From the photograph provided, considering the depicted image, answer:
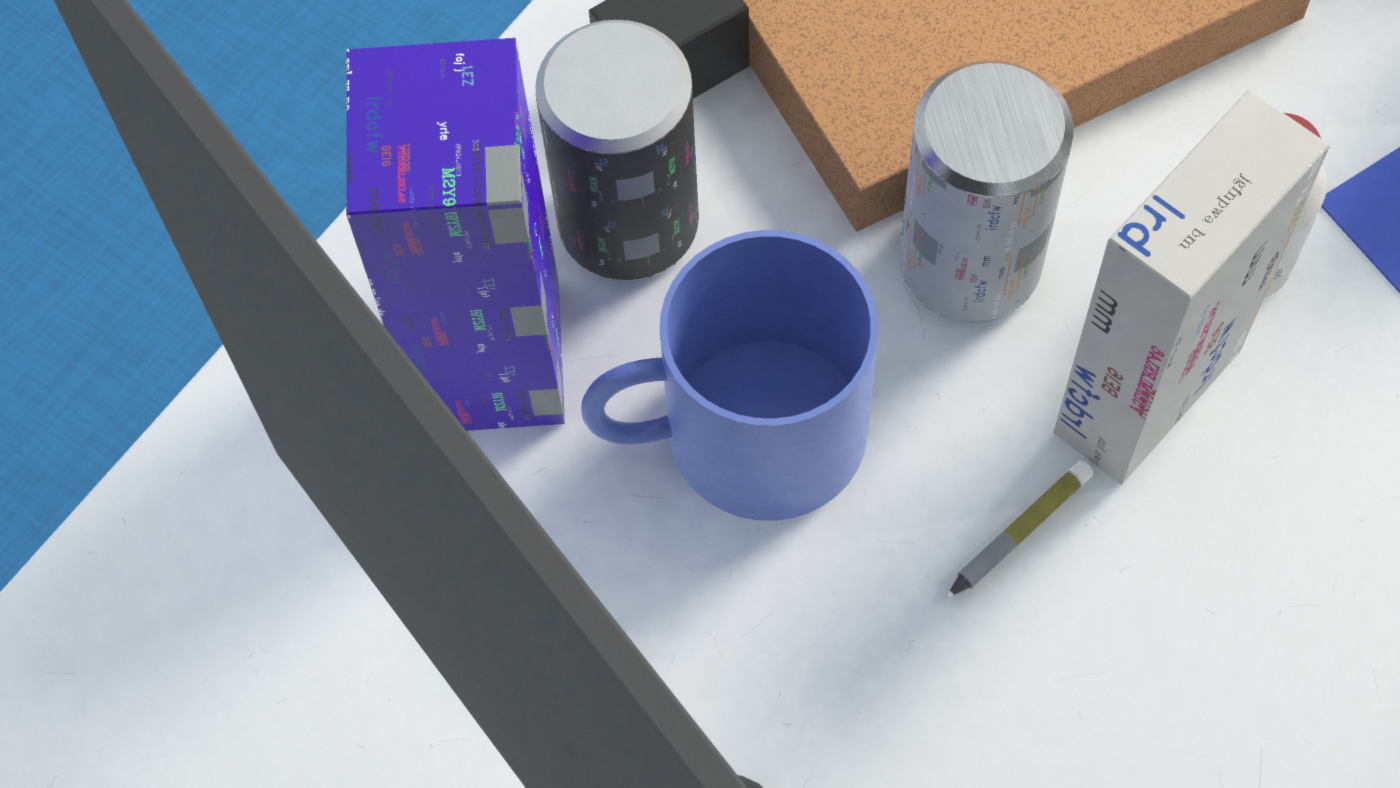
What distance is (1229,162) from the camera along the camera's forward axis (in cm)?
85.8

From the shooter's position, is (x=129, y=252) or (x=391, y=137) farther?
(x=129, y=252)

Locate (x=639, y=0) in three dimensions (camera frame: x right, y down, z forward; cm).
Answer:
(-2.8, -18.3, 105.0)

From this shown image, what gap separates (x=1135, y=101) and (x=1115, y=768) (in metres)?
0.33

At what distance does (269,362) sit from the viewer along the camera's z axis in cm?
68.4

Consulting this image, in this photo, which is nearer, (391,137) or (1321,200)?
(391,137)

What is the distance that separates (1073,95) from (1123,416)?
177 mm

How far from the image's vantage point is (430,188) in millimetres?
838

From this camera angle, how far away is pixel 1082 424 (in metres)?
0.98

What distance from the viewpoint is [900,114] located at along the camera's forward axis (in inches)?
40.74

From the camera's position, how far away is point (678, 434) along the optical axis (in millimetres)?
966

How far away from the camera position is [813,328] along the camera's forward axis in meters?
1.00

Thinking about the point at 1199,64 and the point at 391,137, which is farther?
the point at 1199,64

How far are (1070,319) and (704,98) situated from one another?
0.21 meters

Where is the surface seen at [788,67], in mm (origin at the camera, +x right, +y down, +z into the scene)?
(41, -151, 1047)

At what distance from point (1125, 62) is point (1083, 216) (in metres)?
0.07

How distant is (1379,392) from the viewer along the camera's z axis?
1.01 meters
